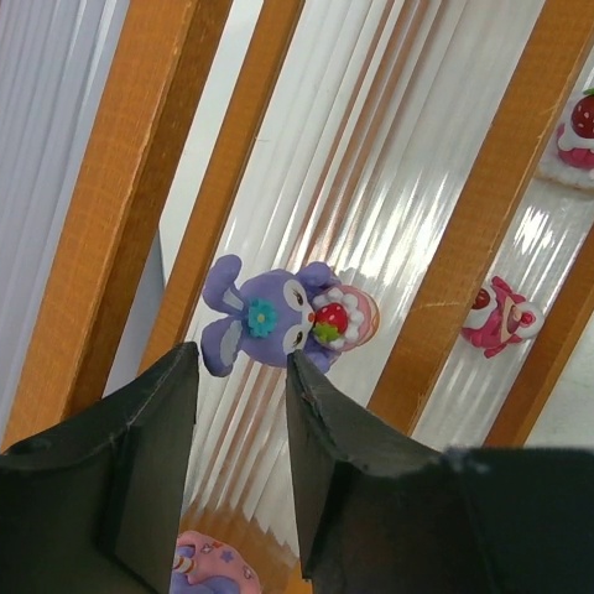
Prompt: If the gripper and the pink toy at pixel [501, 318] were listed in the camera's left-to-right order, would the pink toy at pixel [501, 318] come last?
Response: yes

Prompt: To tow the pink toy at pixel [501, 318] closer to the centre of the photo, which side of it should the rope be tied to, left or right?
Response: left

Prompt: Rebuilding this photo as paper cutout layers, should the small purple bear toy at pixel [281, 312] be placed in front of the pink toy at pixel [501, 318]?
Response: yes

Prompt: Suppose a laser rangefinder on the camera measures both. Which reflection returns later, the pink toy at pixel [501, 318] or the small purple bear toy at pixel [281, 312]?
Response: the pink toy

